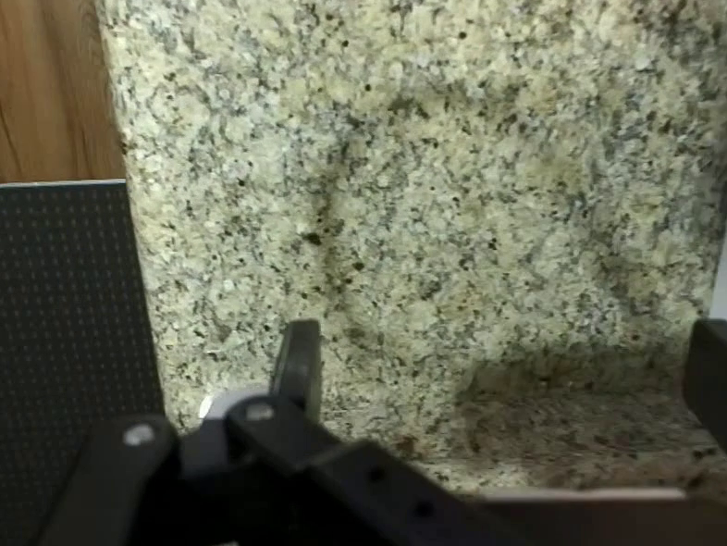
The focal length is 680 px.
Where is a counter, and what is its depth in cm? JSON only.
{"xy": [433, 224], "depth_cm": 52.1}
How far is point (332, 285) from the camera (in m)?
0.534
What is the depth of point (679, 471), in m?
0.493
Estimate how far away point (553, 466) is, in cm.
49.3
